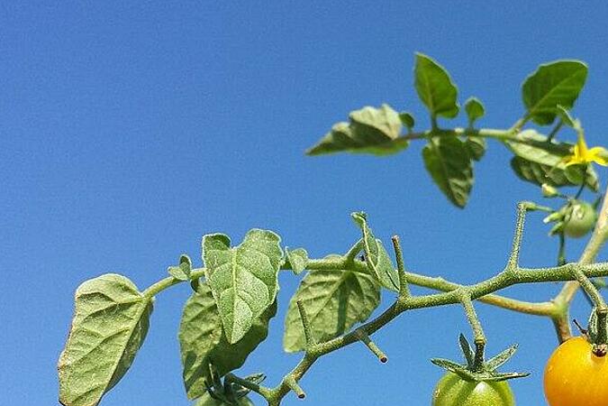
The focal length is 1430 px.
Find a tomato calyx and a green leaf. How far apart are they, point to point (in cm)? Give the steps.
Tomato calyx: pixel (480, 364), depth ≈ 27.6 cm
Green leaf: pixel (100, 340), depth ≈ 29.7 cm
Gap in the image plane ≈ 8.0 cm
Depth gap = 29.7 - 27.6 = 2.1 cm
Distance = √(gap in the image plane² + depth gap²) = √(8.0² + 2.1²) = 8.3 cm
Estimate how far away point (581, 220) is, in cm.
38.3
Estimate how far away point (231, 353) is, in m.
0.29
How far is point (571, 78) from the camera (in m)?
0.38
